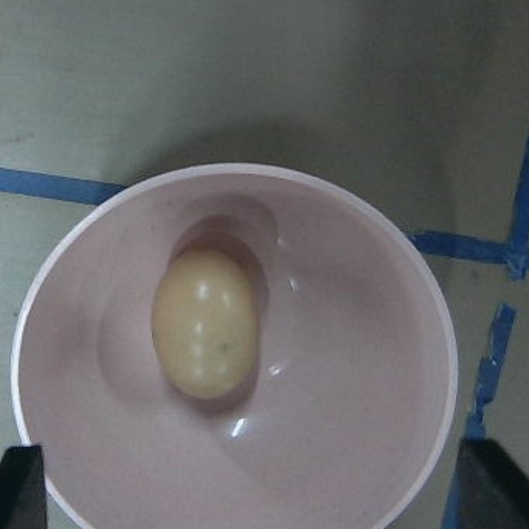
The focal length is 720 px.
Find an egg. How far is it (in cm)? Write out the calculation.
Pixel: (205, 312)
Opposite edges: (205, 248), (205, 399)
Size in pixels = 399 - 248 = 151 px
True size: about 5.8 cm
Depth = focal length * true size / size in pixels = 720 * 5.8 / 151 = 27.7 cm
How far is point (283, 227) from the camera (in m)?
0.281
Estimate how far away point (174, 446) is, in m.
0.294
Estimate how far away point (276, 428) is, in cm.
29.7
